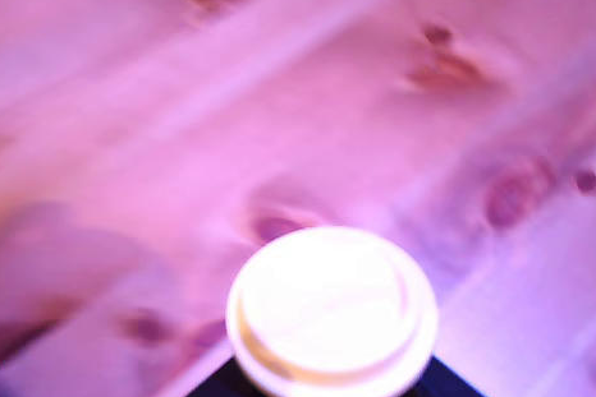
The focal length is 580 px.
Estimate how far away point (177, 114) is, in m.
0.274
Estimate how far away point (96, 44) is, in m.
0.290
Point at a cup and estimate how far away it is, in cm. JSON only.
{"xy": [331, 313], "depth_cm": 9.0}
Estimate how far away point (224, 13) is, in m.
0.307
